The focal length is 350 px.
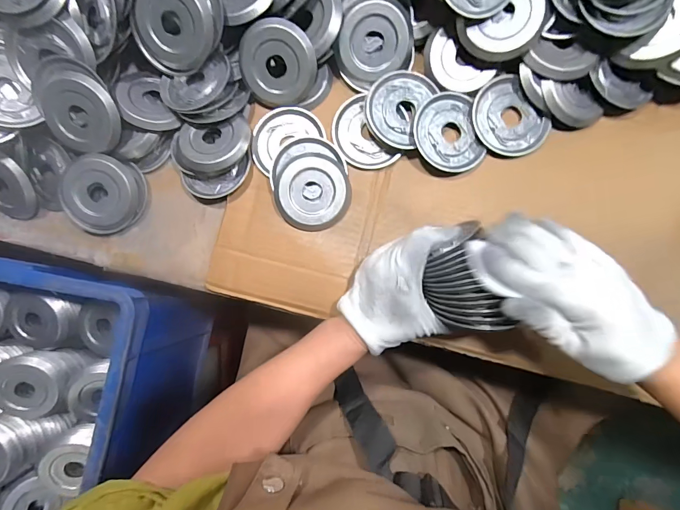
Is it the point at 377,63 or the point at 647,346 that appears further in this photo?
the point at 377,63

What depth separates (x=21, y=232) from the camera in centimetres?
44.3

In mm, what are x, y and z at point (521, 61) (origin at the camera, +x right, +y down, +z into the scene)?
(191, -203, 383)

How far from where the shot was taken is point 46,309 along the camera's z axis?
0.434 meters

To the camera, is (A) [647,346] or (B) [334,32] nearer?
(A) [647,346]

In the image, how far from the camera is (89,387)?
44.6 cm

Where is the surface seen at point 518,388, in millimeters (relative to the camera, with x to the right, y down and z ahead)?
(245, 184, 497)

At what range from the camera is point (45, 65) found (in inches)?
14.80

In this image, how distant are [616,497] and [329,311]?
3.910ft

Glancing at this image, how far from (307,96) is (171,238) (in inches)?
9.27

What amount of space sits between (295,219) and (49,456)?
1.326ft

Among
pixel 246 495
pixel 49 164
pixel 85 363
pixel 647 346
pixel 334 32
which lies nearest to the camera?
pixel 246 495

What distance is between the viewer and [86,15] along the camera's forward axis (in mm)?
375

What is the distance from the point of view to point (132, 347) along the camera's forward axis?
0.397 m

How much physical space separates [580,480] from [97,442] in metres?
1.300

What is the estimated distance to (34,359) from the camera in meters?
0.436

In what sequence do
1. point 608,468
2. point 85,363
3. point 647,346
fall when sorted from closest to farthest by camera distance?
point 647,346 < point 85,363 < point 608,468

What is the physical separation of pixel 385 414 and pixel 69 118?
49.1 cm

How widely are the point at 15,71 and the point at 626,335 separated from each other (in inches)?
25.58

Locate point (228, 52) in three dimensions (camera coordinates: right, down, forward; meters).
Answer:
(-0.135, -0.242, 0.421)

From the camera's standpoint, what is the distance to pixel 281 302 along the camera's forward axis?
41.0 cm

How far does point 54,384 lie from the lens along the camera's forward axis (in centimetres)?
43.0
